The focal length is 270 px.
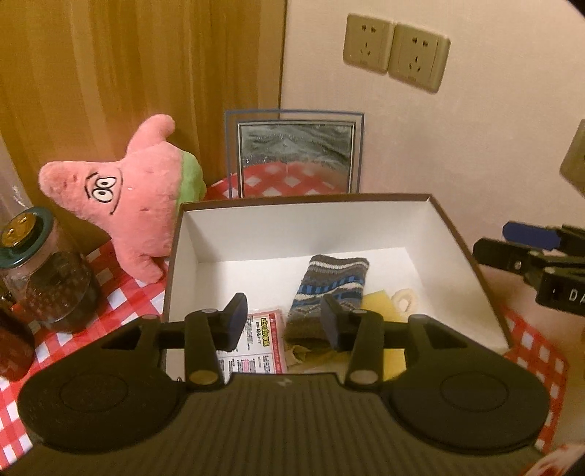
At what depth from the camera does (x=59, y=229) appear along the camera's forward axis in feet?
0.807

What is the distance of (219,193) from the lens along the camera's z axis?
0.506 metres

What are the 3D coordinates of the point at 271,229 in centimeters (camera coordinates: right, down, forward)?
(-1.8, -0.5, 35.8)

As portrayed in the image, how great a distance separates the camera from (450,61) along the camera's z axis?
0.268 meters

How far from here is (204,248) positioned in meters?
0.367

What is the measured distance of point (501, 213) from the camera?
31.6 centimetres

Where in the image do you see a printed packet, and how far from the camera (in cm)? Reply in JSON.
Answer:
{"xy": [259, 329], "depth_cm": 32.0}

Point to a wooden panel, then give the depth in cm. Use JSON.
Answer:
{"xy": [139, 66], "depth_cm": 28.8}

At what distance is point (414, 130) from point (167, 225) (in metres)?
0.386

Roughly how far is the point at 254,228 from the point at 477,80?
0.372 m

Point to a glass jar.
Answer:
(47, 271)

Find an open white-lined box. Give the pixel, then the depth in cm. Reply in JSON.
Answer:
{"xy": [190, 234], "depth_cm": 33.9}

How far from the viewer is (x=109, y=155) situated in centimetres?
33.2

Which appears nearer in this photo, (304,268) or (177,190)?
(177,190)

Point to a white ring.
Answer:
[404, 298]

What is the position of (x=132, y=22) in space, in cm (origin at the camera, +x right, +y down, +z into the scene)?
(-20.2, -27.8, 23.6)

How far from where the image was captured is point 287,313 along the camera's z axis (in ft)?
1.128

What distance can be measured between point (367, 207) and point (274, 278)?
0.161 metres

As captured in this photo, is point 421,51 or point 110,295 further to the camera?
point 110,295

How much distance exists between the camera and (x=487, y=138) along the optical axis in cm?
28.6

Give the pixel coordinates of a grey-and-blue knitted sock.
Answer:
[329, 289]

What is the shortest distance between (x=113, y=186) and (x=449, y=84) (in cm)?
47.4

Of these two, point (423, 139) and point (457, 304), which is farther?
point (423, 139)
